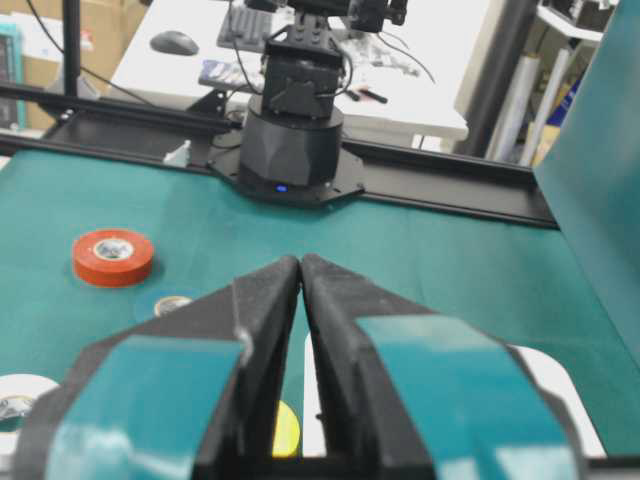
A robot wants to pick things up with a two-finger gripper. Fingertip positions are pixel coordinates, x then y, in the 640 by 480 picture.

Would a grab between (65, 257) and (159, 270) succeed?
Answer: Yes

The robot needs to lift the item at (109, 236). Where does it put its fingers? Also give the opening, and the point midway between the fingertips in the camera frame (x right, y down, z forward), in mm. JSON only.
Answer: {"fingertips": [[63, 262], [162, 264]], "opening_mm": 90, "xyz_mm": [-193, 14, 622]}

